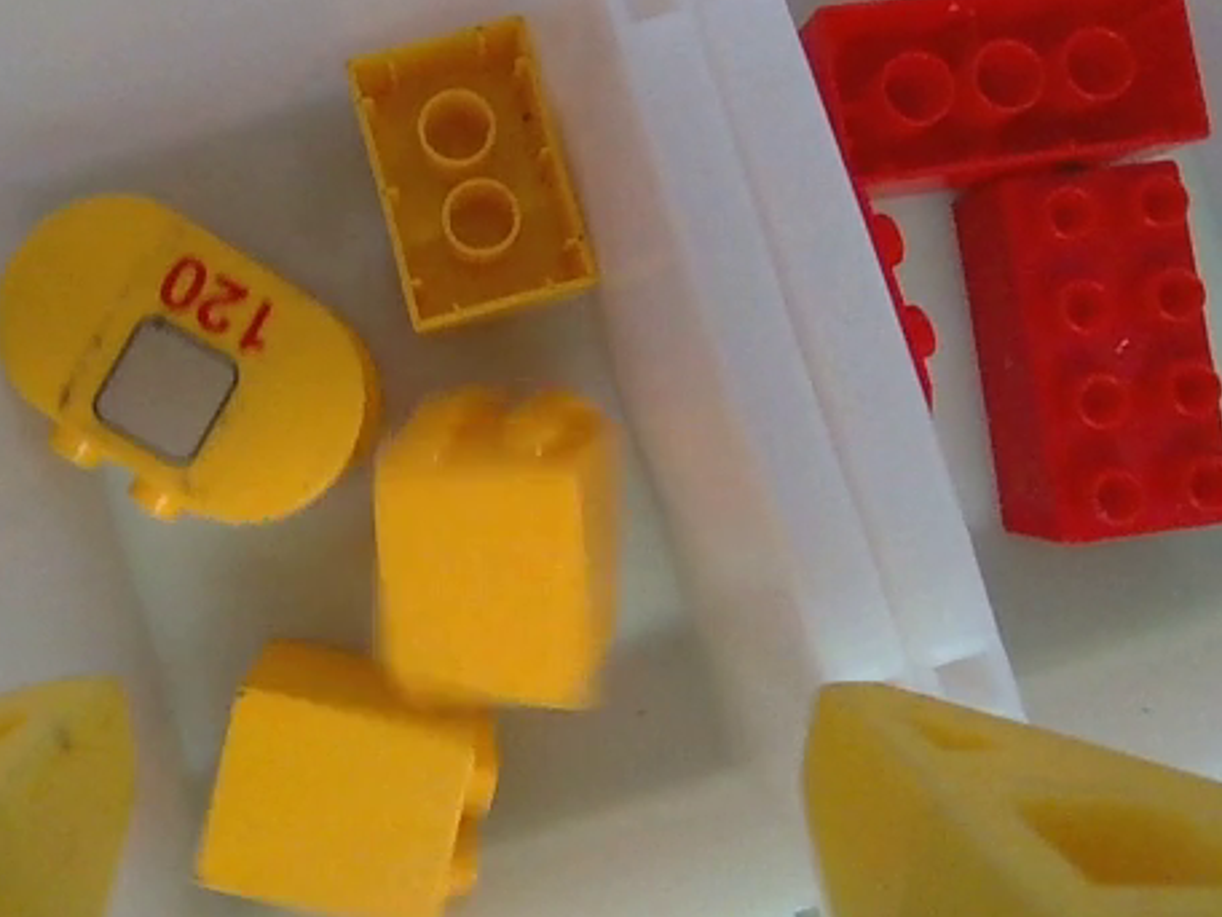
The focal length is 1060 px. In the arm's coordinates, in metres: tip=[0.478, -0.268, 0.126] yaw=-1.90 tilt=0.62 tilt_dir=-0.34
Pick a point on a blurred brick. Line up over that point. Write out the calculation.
Blurred brick: at (497, 542)
Going straight down, the gripper lands at: (465, 577)
Offset right in the image ≈ 0.004 m
Offset up in the image ≈ 0.006 m
Image right, in the arm's axes = (cos(yaw), sin(yaw)) = (cos(-1.90), sin(-1.90)) = (-0.323, -0.946)
Image up, in the arm's axes = (-sin(yaw), cos(yaw)) = (0.946, -0.323)
Move = offset right * image right + offset up * image up = 0.004 * (-0.323, -0.946) + 0.006 * (0.946, -0.323) = (0.004, -0.006) m
Target = tip + move = (0.478, -0.268) + (0.004, -0.006) = (0.482, -0.274) m
Length of the move = sqrt(0.004^2 + (-0.006)^2) = 0.007 m
Lined up before moving (within 0.02 m)? 0.007 < 0.02, so yes
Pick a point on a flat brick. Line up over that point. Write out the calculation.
Flat brick: at (470, 172)
Going straight down, the gripper lands at: (465, 577)
Offset right in the image ≈ 0.000 m
Offset up in the image ≈ 0.068 m
Image right, in the arm's axes = (cos(yaw), sin(yaw)) = (cos(-1.90), sin(-1.90)) = (-0.323, -0.946)
Image up, in the arm's axes = (-sin(yaw), cos(yaw)) = (0.946, -0.323)
Move = offset right * image right + offset up * image up = 0.000 * (-0.323, -0.946) + 0.068 * (0.946, -0.323) = (0.064, -0.022) m
Target = tip + move = (0.478, -0.268) + (0.064, -0.022) = (0.542, -0.290) m
Length of the move = sqrt(0.064^2 + (-0.022)^2) = 0.068 m
Lined up before moving (within 0.02 m)? 0.068 >= 0.02, so no
